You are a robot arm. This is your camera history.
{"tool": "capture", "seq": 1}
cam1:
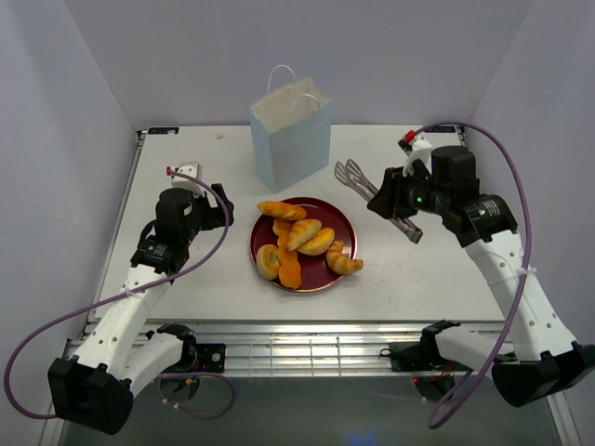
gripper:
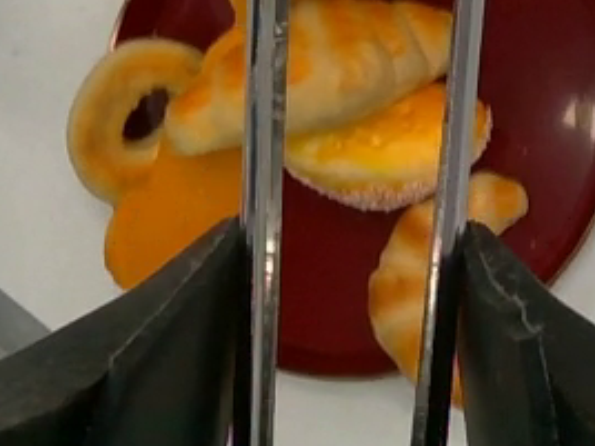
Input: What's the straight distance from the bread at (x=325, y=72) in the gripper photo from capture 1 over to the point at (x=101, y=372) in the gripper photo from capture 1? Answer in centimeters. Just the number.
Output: 31.9
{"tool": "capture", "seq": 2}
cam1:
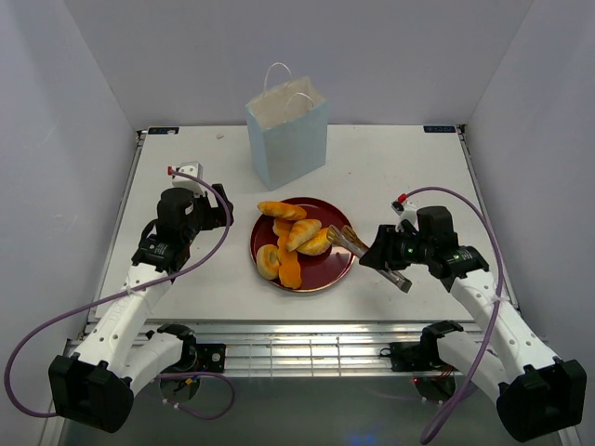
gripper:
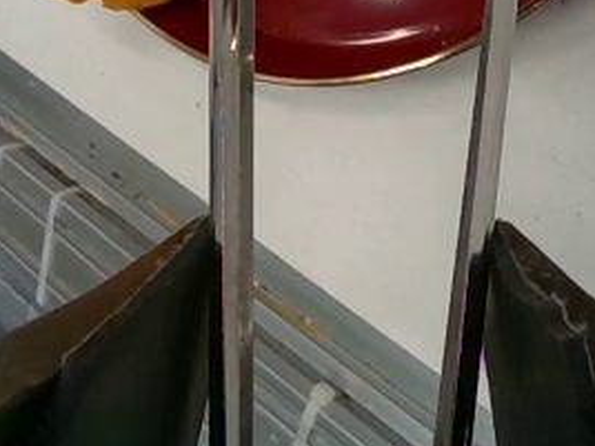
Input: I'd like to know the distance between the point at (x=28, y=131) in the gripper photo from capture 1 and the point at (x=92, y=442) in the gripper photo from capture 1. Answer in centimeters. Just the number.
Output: 53.7
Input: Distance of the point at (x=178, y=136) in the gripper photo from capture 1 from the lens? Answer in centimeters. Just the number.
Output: 41.8
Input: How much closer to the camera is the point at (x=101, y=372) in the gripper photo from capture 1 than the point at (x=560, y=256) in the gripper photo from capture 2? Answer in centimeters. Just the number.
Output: 17.7
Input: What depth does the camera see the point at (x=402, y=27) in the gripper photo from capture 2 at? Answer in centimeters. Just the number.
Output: 27.8
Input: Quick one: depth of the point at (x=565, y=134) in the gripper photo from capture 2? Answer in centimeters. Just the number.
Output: 25.4
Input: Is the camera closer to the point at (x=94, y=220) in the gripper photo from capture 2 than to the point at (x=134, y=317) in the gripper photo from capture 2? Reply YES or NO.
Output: NO.
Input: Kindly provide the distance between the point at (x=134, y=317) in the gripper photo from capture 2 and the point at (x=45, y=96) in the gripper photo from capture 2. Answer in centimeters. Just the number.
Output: 36.5
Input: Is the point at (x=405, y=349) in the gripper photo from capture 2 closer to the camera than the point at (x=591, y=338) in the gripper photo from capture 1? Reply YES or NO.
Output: NO.
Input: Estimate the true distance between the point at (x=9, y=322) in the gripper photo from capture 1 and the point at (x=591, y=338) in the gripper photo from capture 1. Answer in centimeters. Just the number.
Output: 54.6
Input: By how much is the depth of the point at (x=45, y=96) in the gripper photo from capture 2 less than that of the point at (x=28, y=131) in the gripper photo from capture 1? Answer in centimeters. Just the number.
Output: 13.7
